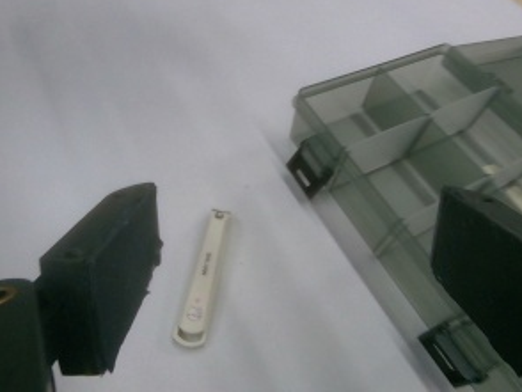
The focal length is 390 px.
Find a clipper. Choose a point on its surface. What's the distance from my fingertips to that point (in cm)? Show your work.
Where the fingertips would meet: at (290, 208), depth ≈ 11.2 cm
Clipper: at (203, 279), depth ≈ 18.8 cm
Forward = object depth - fingertip depth = 18.8 - 11.2 = 7.6 cm
Right of the fingertips ≈ -3.6 cm
Down from the fingertips ≈ 4.0 cm
Distance = sqrt(forward^2 + right^2 + down^2) = sqrt(7.6^2 + (-3.6)^2 + 4.0^2) = 9.3 cm
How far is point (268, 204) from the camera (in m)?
0.226
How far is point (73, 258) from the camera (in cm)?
6.6
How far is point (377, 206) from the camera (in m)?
0.191
